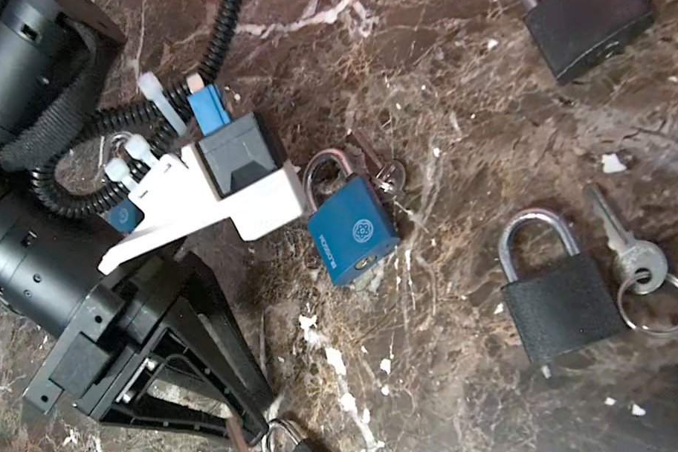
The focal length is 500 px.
1. Which of the blue padlock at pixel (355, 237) or the key at pixel (643, 262) would a right-to-left scan of the image pass over second?
the blue padlock
2. Suppose a camera move to centre the key at pixel (643, 262) is too large. Which side of centre will the key at pixel (643, 262) end up on, left or right?
left
